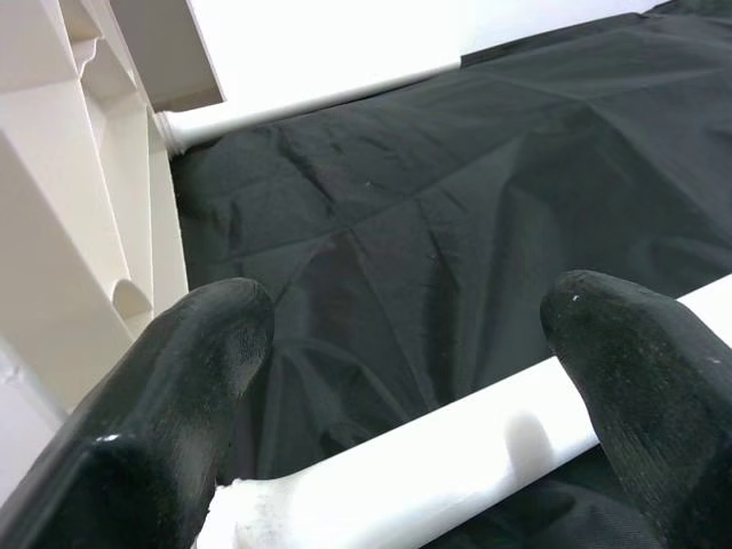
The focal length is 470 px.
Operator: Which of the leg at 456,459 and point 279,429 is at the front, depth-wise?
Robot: The nearer one is the leg at 456,459.
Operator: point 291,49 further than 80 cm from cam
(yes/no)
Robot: no
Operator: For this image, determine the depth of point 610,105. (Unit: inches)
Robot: Somewhere near 15.1 in.
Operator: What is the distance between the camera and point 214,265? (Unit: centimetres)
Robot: I'd say 29.6 cm.
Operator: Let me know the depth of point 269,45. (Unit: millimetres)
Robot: Roughly 485 mm from the viewpoint.
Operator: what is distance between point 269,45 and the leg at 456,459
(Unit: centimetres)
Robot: It comes to 47.5 cm.
